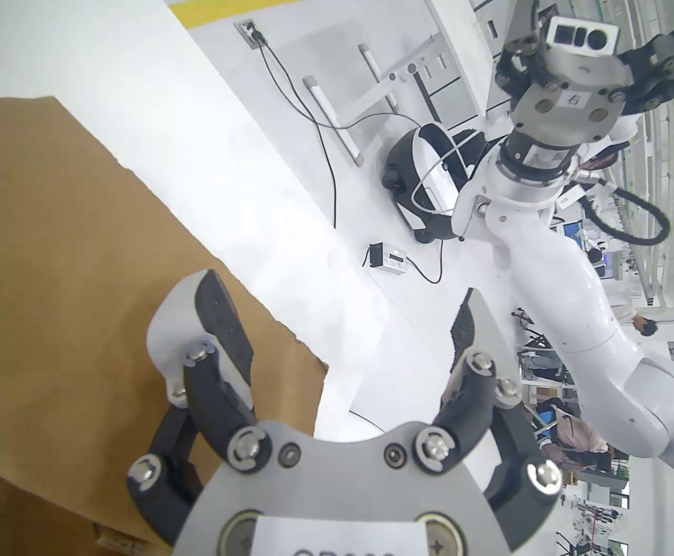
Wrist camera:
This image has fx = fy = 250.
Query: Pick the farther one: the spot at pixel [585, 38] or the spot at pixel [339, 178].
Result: The spot at pixel [339, 178]
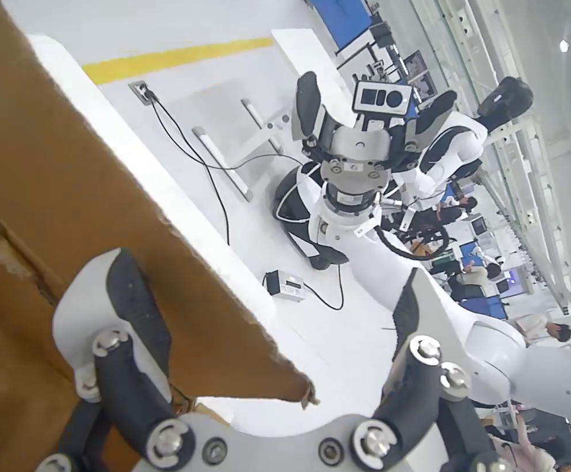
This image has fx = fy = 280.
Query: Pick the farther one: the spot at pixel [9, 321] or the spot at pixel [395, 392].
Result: The spot at pixel [9, 321]
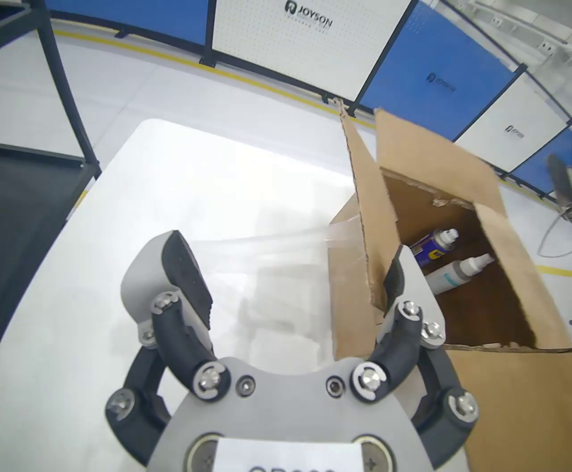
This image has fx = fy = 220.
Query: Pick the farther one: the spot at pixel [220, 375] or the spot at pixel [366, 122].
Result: The spot at pixel [366, 122]
